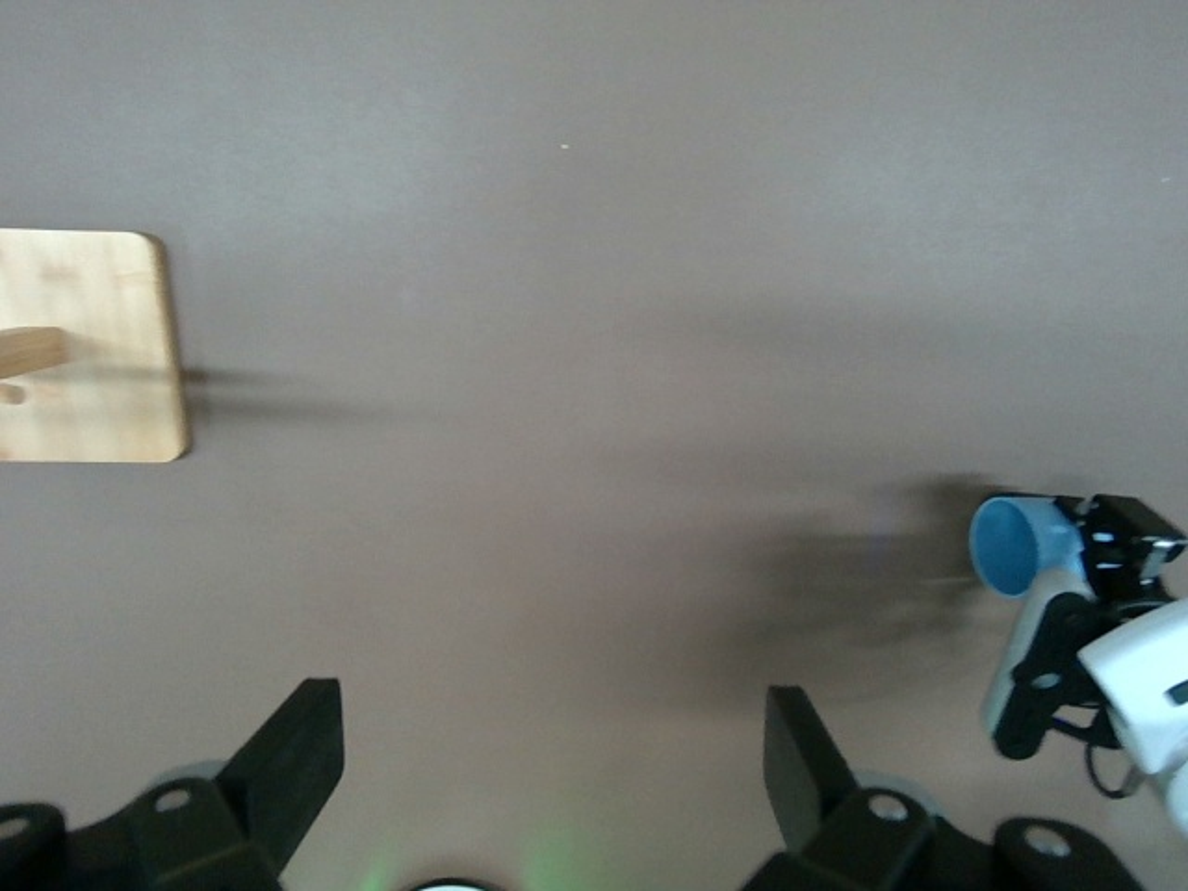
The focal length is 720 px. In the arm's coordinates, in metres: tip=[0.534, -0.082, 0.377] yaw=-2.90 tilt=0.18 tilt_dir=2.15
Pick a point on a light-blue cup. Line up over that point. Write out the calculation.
Light-blue cup: pixel (1021, 537)
Going straight down, the gripper lands at: (553, 408)
Gap right in the picture ≈ 0.319 m
Gap up in the picture ≈ -0.087 m
Picture right, in the arm's axes = (cos(yaw), sin(yaw)) = (cos(-2.90), sin(-2.90)) = (-0.971, -0.239)
Picture up, in the arm's axes = (-sin(yaw), cos(yaw)) = (0.239, -0.971)
Move = gap right · picture right + gap up · picture up = 0.319 · (-0.971, -0.239) + (-0.087) · (0.239, -0.971) = (-0.331, 0.008) m
New position = tip + move = (0.534, -0.082) + (-0.331, 0.008) = (0.203, -0.074) m
Length of the move = √((-0.331)² + 0.008²) = 0.331 m
Lined up before moving (within 0.02 m)? 0.331 ≥ 0.02, so no
